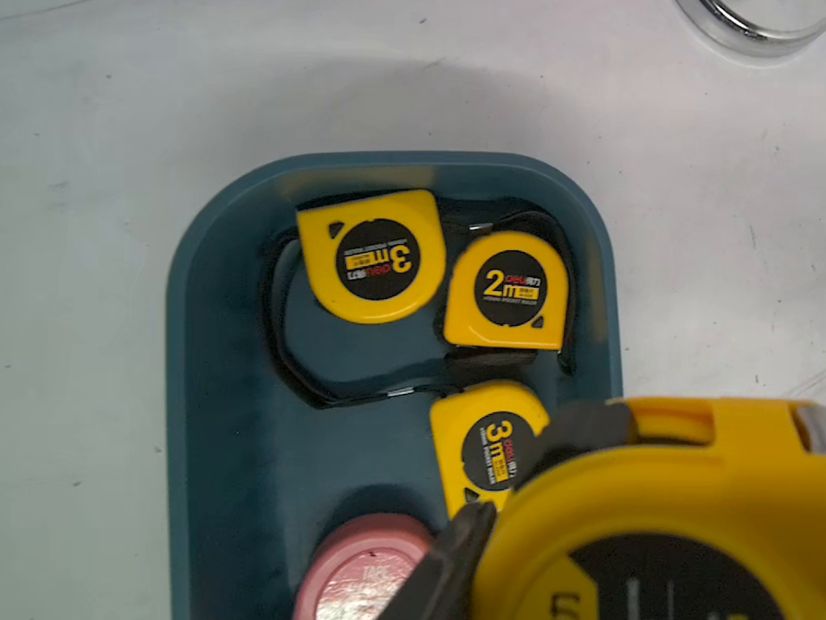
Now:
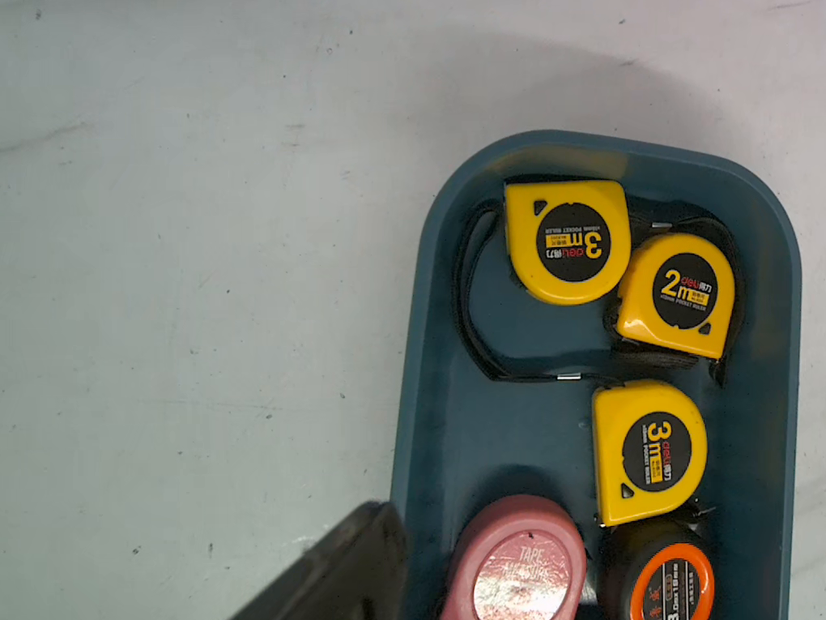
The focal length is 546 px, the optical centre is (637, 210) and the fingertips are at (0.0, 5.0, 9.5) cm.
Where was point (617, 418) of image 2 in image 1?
[453, 425]
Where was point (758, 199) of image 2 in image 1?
[561, 191]
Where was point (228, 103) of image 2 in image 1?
out of view
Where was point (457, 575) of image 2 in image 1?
[298, 605]
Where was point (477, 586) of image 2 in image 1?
[319, 612]
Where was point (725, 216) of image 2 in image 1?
[549, 207]
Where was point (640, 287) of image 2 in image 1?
[461, 292]
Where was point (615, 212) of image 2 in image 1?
[423, 222]
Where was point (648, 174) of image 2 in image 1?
[456, 178]
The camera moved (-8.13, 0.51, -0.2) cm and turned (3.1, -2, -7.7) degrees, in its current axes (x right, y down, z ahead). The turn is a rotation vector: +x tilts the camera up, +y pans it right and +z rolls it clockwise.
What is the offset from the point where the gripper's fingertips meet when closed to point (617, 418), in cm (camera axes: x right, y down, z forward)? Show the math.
Match in image 1: (453, 425)
Lens distortion: small
Without the rotation = (453, 425) rotated by (-3.1, 2, 7.7) degrees = (441, 431)
Parallax in x = 441 - 617 = -176 px
Pixels from centre = 441 - 637 = -196 px
Depth = (focal length * move right - pixels from centre * move ahead) / parallax = (546 * (-8.13) - (-196) * (-0.2)) / (-176) = (-4438.98 - 39.2) / (-176) = -4478.18 / (-176) = 25.4 cm
Right of the camera ≈ -1.0 cm
Down from the camera ≈ 9.1 cm
Offset = (right, down, depth) - fingertips = (-1.0, 9.1, 25.4) - (0.0, 5.0, 9.5) = (-1.0, 4.1, 15.9) cm
If I closed now, would that point be between the fingertips? no
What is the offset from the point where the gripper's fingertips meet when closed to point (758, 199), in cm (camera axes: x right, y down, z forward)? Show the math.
Match in image 1: (561, 191)
Lens distortion: small
Without the rotation = (561, 191) rotated by (-3.1, 2, 7.7) degrees = (582, 212)
Parallax in x = 582 - 758 = -176 px
Pixels from centre = 582 - 637 = -55 px
Depth = (focal length * move right - pixels from centre * move ahead) / parallax = (546 * (-8.13) - (-55) * (-0.2)) / (-176) = (-4438.98 - 11) / (-176) = -4449.98 / (-176) = 25.3 cm
Right of the camera = (x - centre x) * depth / focal length = (758 - 637) * 25.3 / 546 = 5.6 cm
Down from the camera = (y - centre y) * depth / focal length = (199 - 210) * 25.3 / 546 = -0.5 cm
Offset = (right, down, depth) - fingertips = (5.6, -0.5, 25.3) - (0.0, 5.0, 9.5) = (5.6, -5.5, 15.8) cm
If I closed now, would that point be between the fingertips? no
